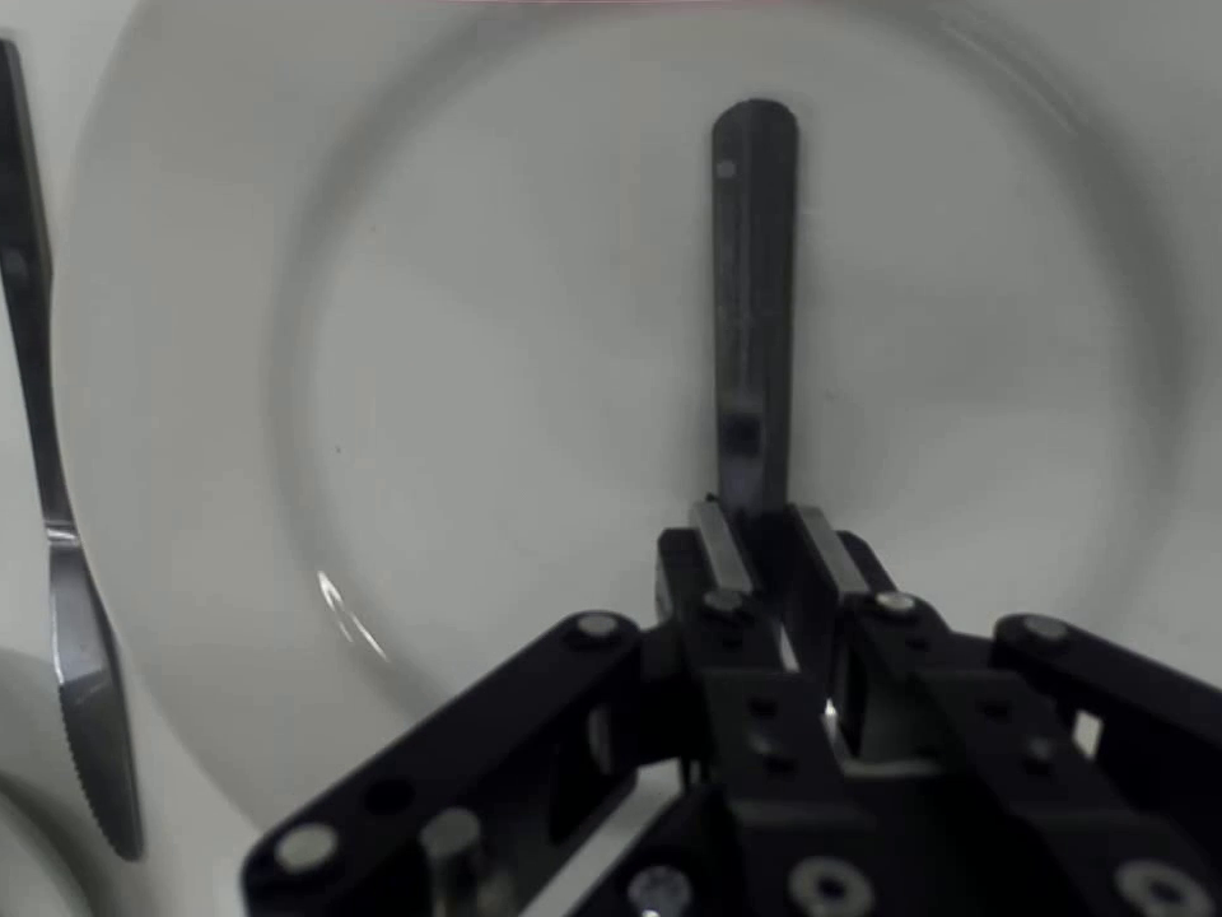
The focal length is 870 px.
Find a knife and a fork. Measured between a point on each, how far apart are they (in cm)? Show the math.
Knife: pixel (23, 280), depth ≈ 20.5 cm
Fork: pixel (755, 293), depth ≈ 16.5 cm
Gap in the image plane ≈ 16.5 cm
Depth gap = 20.5 - 16.5 = 4.0 cm
Distance = √(gap in the image plane² + depth gap²) = √(16.5² + 4.0²) = 17.0 cm
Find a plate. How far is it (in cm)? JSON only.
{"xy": [181, 382], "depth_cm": 19.3}
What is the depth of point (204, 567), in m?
0.20
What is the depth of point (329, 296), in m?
0.19
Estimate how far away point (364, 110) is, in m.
0.18
